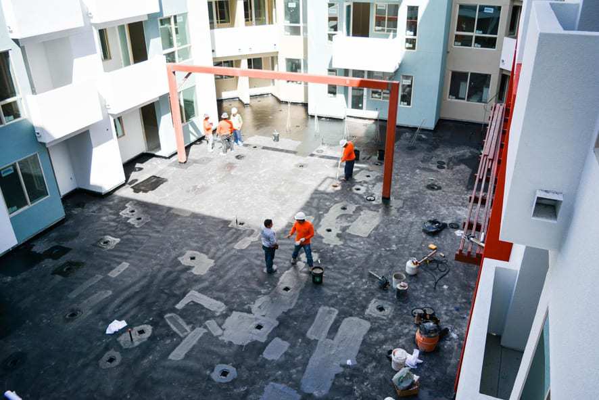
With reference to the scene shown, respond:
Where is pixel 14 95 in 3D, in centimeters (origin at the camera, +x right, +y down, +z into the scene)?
(-904, -332, 1530)

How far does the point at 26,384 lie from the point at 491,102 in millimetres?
23342

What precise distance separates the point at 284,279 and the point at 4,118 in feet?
33.1

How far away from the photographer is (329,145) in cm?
2338

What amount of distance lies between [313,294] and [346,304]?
40.0 inches

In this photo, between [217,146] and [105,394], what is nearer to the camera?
[105,394]

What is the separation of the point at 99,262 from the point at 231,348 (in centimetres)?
609

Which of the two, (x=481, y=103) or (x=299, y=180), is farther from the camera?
(x=481, y=103)

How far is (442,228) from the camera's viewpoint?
16.5 m

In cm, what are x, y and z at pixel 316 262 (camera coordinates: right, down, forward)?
(52, 196, 1502)

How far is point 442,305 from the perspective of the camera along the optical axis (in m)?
13.2

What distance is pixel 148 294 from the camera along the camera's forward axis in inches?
548

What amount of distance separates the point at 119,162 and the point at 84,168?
1.32 metres

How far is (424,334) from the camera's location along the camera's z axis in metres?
11.5

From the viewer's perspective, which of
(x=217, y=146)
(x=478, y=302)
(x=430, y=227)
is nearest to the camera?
(x=478, y=302)

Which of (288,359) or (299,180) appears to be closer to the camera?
(288,359)

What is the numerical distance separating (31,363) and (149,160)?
1214cm

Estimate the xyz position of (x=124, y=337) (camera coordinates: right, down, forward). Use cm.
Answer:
(-454, 355, 1247)

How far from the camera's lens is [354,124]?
2609 cm

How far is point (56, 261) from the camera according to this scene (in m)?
15.6

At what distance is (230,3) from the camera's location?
27938mm

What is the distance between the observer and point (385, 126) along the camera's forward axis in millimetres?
25766

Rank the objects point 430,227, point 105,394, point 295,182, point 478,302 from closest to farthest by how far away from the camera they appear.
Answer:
point 478,302 → point 105,394 → point 430,227 → point 295,182
